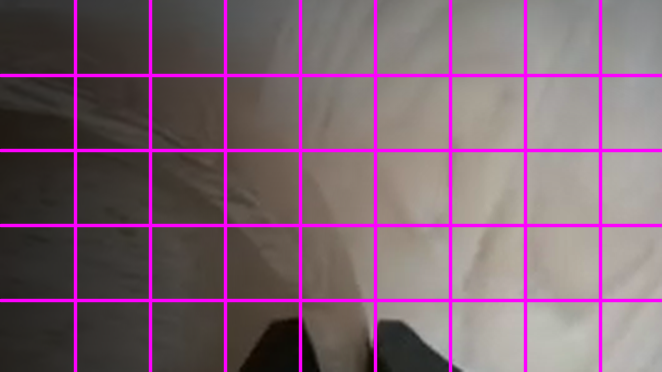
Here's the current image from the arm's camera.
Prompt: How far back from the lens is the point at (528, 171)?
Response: 14.5cm.

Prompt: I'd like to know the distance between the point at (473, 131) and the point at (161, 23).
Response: 5.8cm.

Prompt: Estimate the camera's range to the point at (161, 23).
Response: 14.1cm.

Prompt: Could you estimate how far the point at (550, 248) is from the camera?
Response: 14.8cm.

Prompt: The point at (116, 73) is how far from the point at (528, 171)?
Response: 7.9cm.

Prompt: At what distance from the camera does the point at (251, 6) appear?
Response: 14.0cm.

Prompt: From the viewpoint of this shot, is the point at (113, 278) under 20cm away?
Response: Yep.

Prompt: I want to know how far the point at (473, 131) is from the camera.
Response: 14.4cm.

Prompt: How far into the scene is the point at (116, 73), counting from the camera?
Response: 9.4cm.

